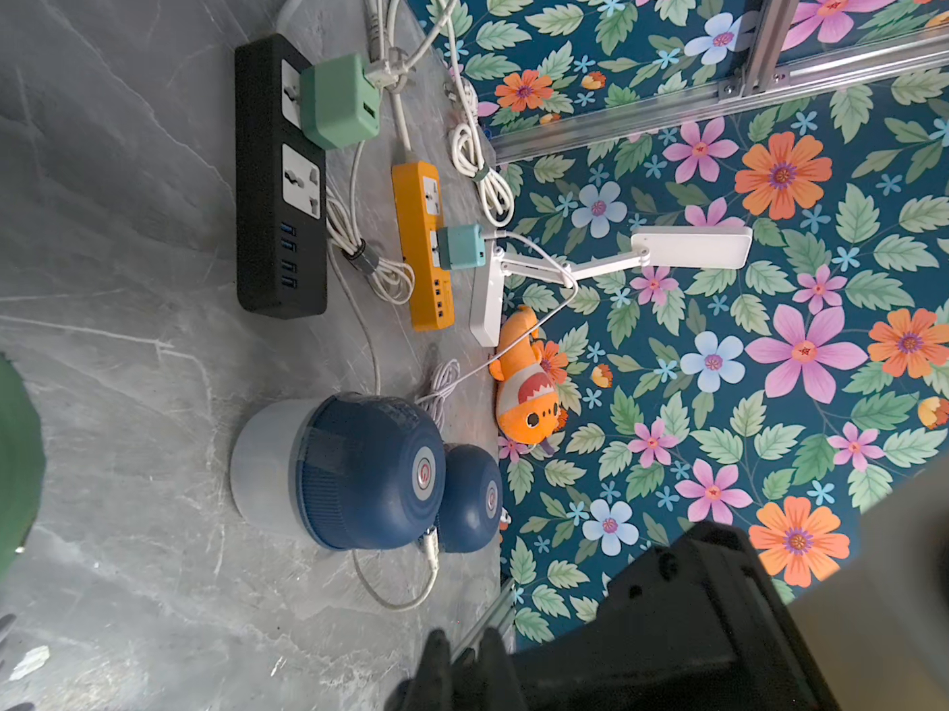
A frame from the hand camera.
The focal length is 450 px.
**Does the teal adapter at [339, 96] have a width above 4.1 inches?**
no

**Relative to where the teal adapter is, is the orange power strip at [415, 180] farther from the lens or closer to it?**
farther

**Would getting the black power strip at [280, 160] to the orange power strip at [415, 180] involve moving it closer to the camera or farther from the camera?**
farther

